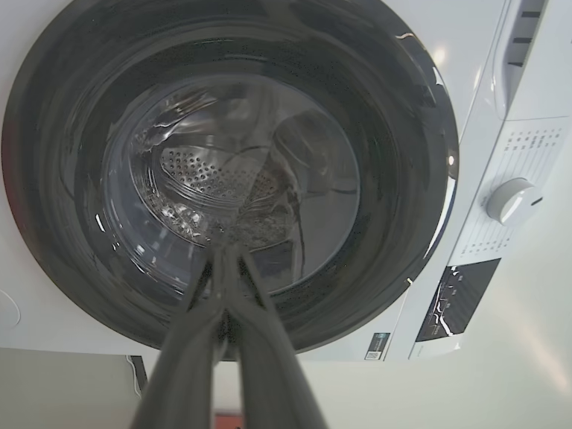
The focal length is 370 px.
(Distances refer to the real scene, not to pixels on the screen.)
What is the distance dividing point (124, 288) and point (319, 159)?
32.6 centimetres

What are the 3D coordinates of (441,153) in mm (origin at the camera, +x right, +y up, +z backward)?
(171, 68, -438)

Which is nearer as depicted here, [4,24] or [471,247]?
[4,24]

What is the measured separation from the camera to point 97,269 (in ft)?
1.557

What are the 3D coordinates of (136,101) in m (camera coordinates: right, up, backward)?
(-0.168, 0.128, -0.394)

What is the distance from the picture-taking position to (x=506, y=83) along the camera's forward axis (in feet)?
1.437

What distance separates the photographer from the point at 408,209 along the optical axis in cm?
46.5

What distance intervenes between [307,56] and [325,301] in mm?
317

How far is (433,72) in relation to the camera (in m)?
0.396

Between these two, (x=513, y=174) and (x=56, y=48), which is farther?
(x=513, y=174)

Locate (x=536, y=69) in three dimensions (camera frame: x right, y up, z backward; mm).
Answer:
(267, 156, -430)

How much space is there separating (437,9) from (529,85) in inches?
5.90

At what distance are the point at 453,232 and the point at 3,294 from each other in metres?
0.693

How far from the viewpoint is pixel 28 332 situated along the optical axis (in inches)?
21.99

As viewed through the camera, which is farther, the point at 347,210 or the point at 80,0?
the point at 347,210

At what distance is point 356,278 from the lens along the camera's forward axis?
1.665 feet

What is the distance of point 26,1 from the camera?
0.320 meters

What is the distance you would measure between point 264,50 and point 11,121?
28.1 centimetres

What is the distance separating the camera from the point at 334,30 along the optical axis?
0.365 m

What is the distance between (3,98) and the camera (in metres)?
0.369

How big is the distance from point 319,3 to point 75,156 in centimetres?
31.5
